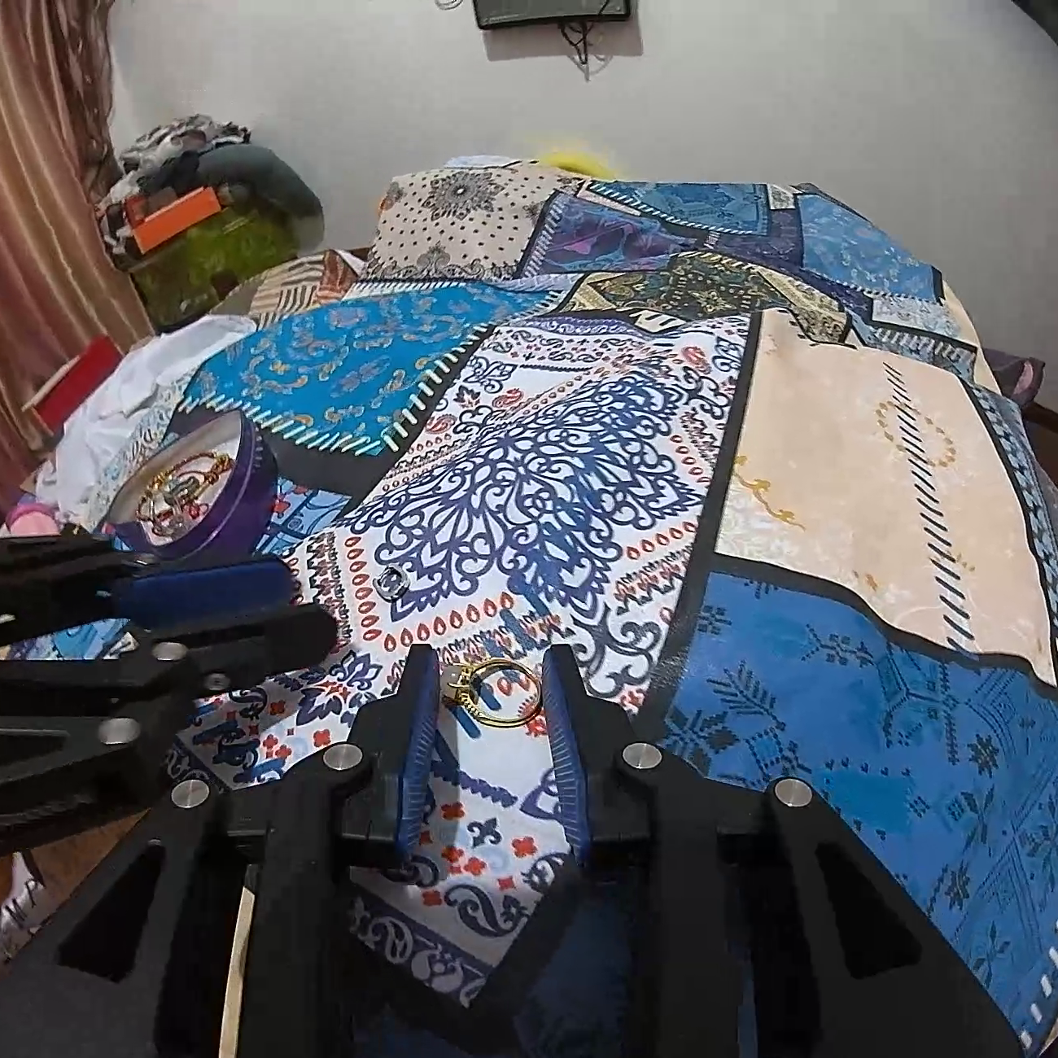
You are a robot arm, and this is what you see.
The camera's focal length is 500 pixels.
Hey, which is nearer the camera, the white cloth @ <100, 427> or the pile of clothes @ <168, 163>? The white cloth
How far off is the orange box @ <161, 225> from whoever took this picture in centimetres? Roughly 104.4 cm
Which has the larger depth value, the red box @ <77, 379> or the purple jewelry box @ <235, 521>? The red box
